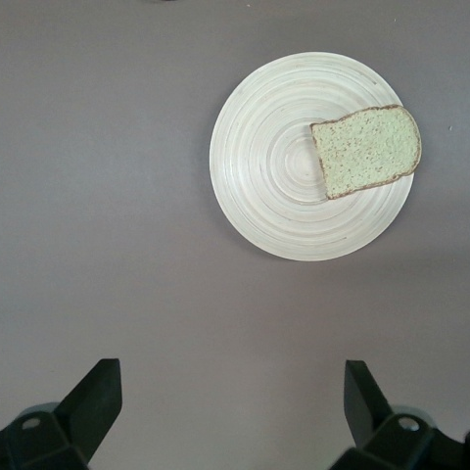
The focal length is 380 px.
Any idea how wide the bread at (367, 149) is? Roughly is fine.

about 141 mm

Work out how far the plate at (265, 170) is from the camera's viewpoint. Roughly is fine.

about 592 mm

